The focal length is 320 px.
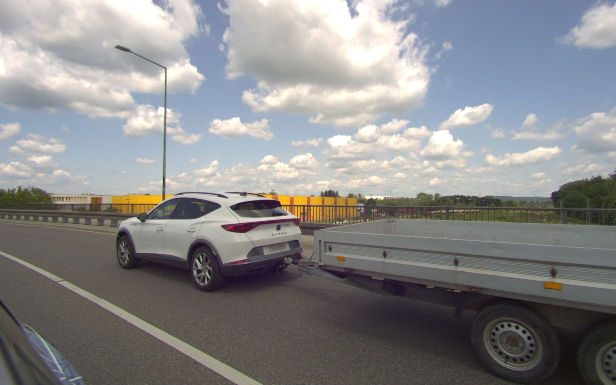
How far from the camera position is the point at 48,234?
13642mm

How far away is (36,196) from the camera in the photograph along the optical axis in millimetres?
65202

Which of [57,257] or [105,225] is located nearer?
[57,257]

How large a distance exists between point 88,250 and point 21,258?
1405mm

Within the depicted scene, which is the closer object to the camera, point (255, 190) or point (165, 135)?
point (255, 190)

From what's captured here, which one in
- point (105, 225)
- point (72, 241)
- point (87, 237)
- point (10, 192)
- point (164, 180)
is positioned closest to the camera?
point (72, 241)

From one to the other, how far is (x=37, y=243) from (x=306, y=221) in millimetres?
10830

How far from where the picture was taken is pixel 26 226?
17.8 m

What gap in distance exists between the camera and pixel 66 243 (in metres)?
10.7

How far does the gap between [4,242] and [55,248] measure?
3.60 meters

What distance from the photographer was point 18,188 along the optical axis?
66.3m

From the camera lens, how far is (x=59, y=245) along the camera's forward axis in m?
9.98

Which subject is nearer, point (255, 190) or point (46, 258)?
point (255, 190)

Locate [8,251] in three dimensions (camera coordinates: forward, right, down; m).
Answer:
(9.12, -8.39, 1.66)

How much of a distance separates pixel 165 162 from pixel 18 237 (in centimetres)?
711

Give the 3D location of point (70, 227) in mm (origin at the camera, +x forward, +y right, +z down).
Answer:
(15781, -11488, 1720)

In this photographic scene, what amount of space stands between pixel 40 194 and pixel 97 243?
247 ft

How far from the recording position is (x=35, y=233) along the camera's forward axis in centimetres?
1407

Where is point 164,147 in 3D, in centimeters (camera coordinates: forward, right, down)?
(1779, -769, -239)

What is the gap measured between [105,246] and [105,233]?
4.18 metres

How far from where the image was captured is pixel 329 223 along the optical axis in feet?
14.4

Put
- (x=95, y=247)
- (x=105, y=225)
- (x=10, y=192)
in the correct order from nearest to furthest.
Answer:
(x=95, y=247) < (x=105, y=225) < (x=10, y=192)

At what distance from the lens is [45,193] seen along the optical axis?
231 feet
